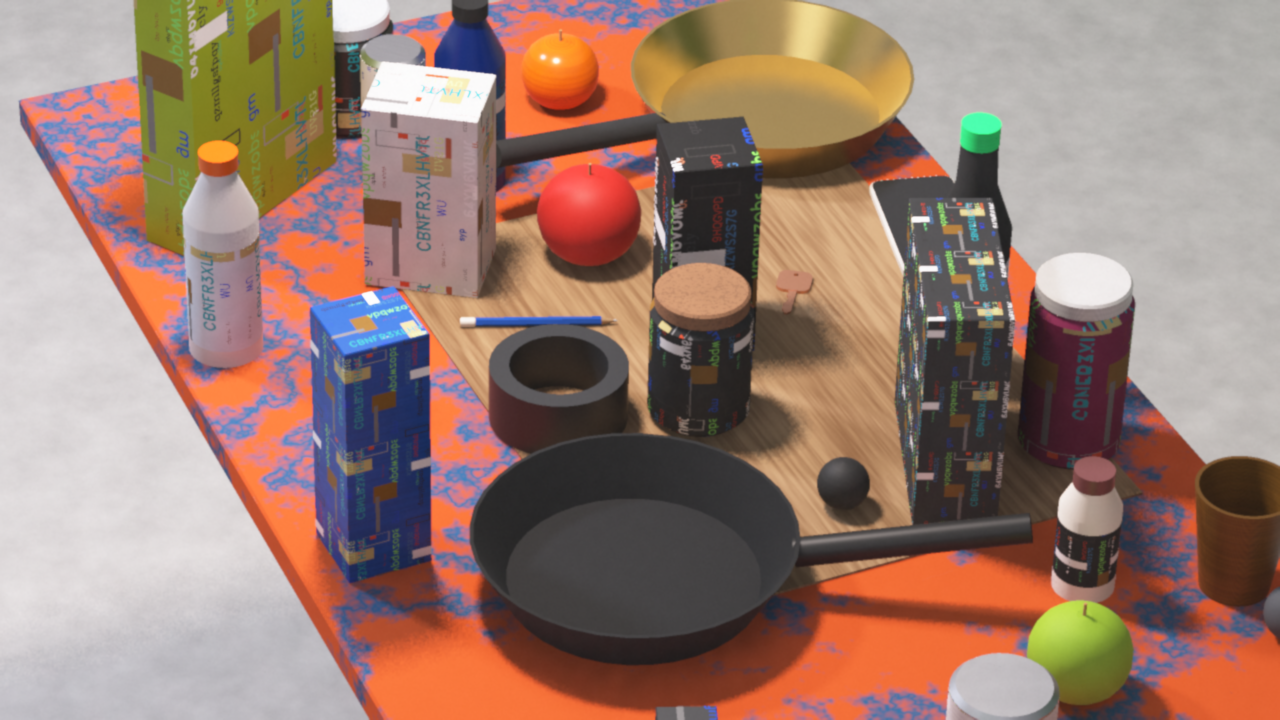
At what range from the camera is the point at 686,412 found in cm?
323.1

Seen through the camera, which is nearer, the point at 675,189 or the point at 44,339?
the point at 675,189

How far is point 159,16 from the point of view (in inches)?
130.36

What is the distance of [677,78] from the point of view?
3.659m

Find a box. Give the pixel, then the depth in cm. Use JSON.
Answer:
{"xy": [371, 433], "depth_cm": 303.0}

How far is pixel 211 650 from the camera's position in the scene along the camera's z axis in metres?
4.409

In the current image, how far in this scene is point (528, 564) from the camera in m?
3.113

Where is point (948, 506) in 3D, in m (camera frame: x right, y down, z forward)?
(0.228, 0.108, 3.152)

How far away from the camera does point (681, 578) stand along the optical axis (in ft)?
10.184

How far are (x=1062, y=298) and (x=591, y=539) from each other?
1.281 ft

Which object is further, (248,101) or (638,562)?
(248,101)

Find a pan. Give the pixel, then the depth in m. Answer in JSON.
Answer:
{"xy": [664, 545], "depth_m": 3.135}

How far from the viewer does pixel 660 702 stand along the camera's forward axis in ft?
9.844

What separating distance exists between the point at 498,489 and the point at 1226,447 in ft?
5.821

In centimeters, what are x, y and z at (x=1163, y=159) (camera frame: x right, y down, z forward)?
(64.0, -24.5, 520.6)

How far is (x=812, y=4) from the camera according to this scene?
12.091 ft

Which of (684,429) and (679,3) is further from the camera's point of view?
(679,3)

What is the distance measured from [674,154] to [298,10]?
14.52 inches

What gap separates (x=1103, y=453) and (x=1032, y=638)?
0.271 m
